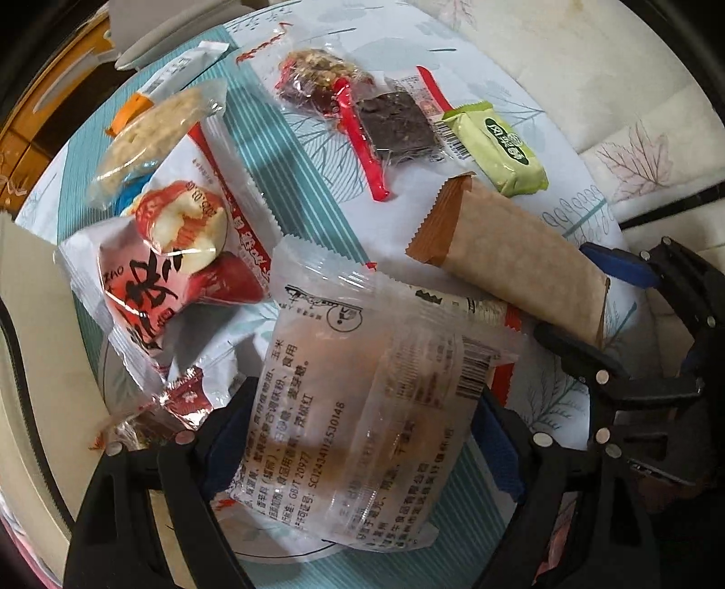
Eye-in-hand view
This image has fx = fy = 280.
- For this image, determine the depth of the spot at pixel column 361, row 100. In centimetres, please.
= 11.2
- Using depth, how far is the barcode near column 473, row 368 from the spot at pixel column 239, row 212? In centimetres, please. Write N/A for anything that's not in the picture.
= 10.0
